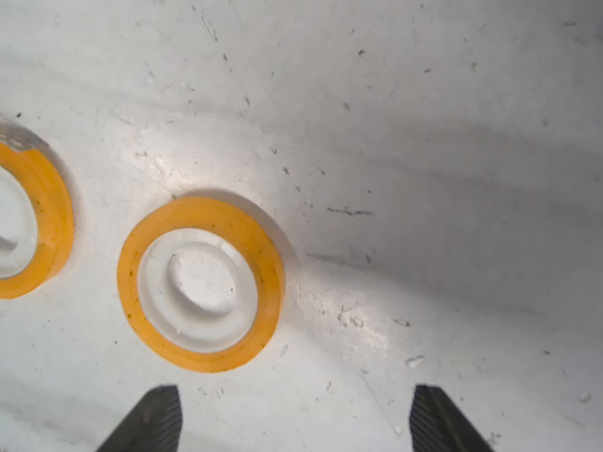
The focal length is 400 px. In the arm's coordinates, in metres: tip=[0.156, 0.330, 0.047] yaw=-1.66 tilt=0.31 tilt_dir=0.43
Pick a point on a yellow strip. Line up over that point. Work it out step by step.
Yellow strip: at (193, 213)
Going straight down, the gripper lands at: (316, 328)
Error right in the image ≈ -0.036 m
Error up in the image ≈ 0.037 m
Image right, in the arm's axes = (cos(yaw), sin(yaw)) = (cos(-1.66), sin(-1.66)) = (-0.089, -0.996)
Image up, in the arm's axes = (-sin(yaw), cos(yaw)) = (0.996, -0.089)
Move = error right · image right + error up · image up = -0.036 · (-0.089, -0.996) + 0.037 · (0.996, -0.089) = (0.040, 0.033) m
New position = tip + move = (0.156, 0.330) + (0.040, 0.033) = (0.196, 0.363) m
Length of the move = √(0.040² + 0.033²) = 0.052 m
Already lined up (within 0.02 m)? 0.052 ≥ 0.02, so no
